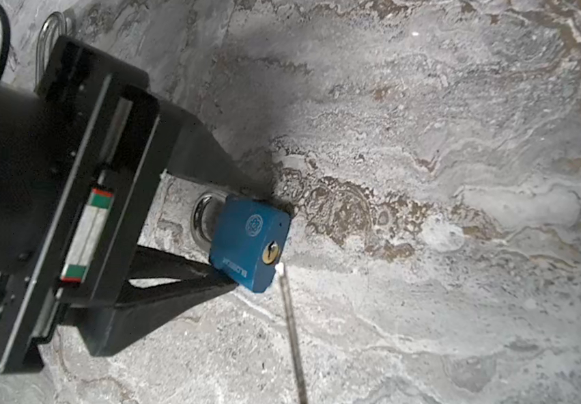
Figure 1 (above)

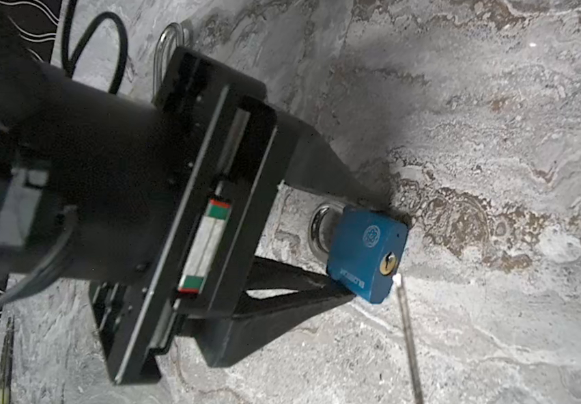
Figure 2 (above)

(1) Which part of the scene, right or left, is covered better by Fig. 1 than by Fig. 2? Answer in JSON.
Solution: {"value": "right"}
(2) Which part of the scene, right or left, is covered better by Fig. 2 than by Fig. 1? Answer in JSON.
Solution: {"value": "left"}
